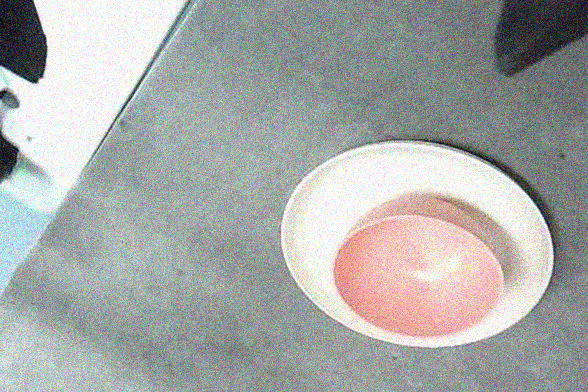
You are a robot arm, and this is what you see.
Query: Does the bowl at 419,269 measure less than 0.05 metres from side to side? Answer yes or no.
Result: no
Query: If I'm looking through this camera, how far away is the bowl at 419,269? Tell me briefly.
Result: In camera coordinates, the bowl at 419,269 has a depth of 0.488 metres.
